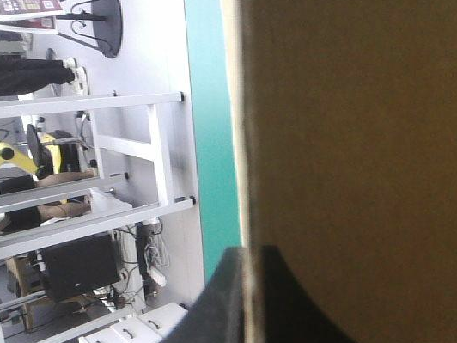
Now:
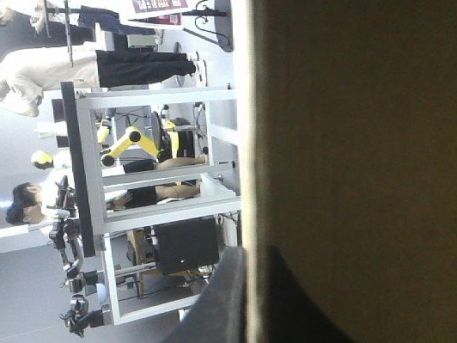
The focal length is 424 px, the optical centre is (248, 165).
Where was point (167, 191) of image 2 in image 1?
[52, 210]
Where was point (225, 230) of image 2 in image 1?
[123, 246]
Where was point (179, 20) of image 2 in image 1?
[52, 23]
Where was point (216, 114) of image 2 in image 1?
[104, 124]
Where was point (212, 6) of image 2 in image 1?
[89, 10]
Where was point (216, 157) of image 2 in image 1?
[107, 170]
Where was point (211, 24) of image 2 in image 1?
[90, 29]
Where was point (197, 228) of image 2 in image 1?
[91, 247]
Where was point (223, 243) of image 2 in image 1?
[122, 260]
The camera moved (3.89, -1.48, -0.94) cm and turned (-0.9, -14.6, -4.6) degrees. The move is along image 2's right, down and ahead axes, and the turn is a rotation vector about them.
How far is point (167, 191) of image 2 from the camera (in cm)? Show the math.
In image 1: (52, 210)
Lens distortion: small
Corrected for the turn = (52, 210) rotated by (0.9, 14.6, 4.6) degrees = (169, 190)
Shift in x = 169 − 167 = 2 px, too small to triangulate
Estimated depth ≈ 365.5 cm
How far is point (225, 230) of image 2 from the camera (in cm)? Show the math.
In image 1: (123, 246)
Lens distortion: small
Corrected for the turn = (123, 246) rotated by (0.9, 14.6, 4.6) degrees = (229, 230)
Shift in x = 229 − 225 = 4 px, too small to triangulate
Estimated depth ≈ 348.7 cm
